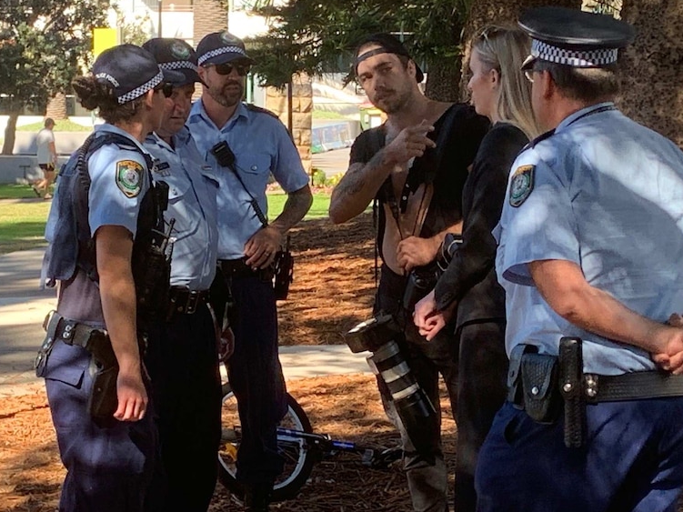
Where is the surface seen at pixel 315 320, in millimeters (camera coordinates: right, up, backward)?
(-216, -528, -10726)

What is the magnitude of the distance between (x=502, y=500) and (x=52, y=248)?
1703 millimetres

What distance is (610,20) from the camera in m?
3.08

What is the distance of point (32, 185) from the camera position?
3018 centimetres

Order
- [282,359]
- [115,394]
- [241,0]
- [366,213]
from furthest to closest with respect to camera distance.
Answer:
[366,213] > [241,0] > [282,359] > [115,394]

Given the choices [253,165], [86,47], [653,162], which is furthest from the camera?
[86,47]

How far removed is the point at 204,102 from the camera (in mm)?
5825

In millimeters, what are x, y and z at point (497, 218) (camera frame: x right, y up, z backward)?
(501, 119, -4199)

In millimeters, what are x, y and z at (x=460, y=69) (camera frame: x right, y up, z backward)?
(1064, 1665, -11712)

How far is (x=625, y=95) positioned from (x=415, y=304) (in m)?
1.91

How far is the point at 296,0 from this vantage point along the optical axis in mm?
12666

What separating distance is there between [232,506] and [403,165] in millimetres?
2002

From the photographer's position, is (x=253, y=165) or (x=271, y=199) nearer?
(x=253, y=165)

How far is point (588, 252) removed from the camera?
291 centimetres

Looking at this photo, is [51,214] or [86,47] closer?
[51,214]

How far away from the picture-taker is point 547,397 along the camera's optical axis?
289 cm

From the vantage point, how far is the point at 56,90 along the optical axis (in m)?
47.4

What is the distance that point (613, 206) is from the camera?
290 centimetres

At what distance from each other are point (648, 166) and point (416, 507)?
2.38 m

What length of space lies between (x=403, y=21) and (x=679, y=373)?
28.6ft

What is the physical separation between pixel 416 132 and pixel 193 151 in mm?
1111

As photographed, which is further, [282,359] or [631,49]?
[282,359]

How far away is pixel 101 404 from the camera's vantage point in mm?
3906
